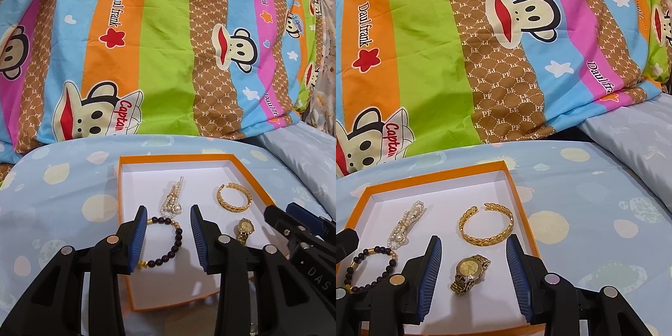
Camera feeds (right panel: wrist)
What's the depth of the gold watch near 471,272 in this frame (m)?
0.149
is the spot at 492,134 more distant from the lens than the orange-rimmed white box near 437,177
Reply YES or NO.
YES
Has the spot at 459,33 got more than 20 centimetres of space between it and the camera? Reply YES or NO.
YES
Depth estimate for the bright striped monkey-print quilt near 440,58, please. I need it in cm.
36.7
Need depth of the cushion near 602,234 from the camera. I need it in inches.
7.3
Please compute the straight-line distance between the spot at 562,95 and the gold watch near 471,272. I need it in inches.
14.8
